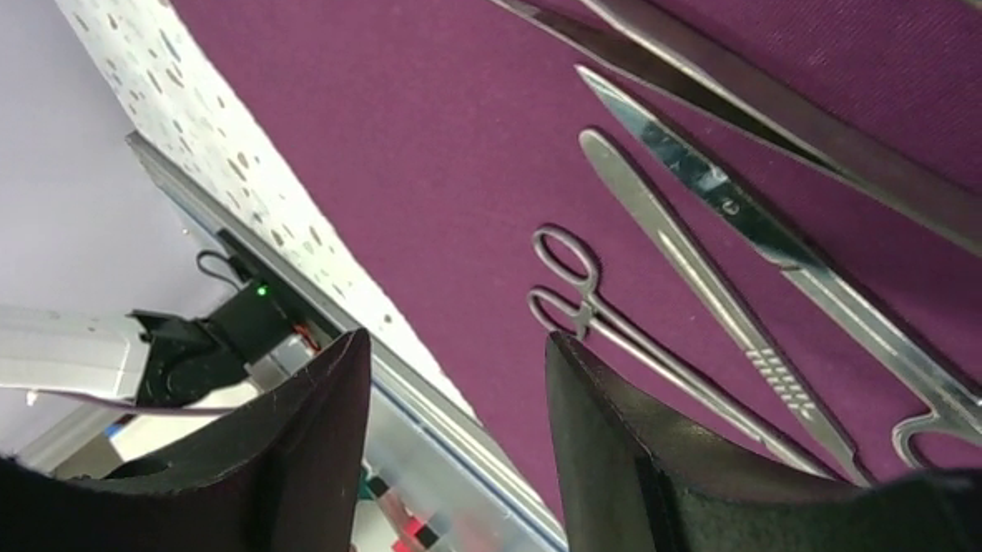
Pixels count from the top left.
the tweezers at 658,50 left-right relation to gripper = Right.
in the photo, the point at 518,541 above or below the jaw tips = Below.
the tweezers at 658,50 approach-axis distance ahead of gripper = 2.9 centimeters.
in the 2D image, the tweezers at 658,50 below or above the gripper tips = Above.
